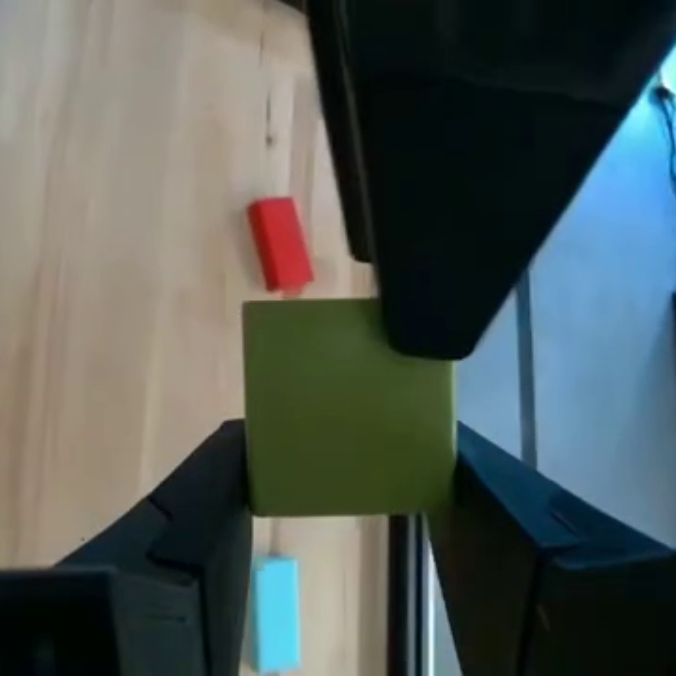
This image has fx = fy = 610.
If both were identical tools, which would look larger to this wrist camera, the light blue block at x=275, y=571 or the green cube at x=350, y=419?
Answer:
the green cube
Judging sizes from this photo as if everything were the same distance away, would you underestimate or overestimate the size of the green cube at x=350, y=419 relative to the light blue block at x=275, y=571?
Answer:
overestimate
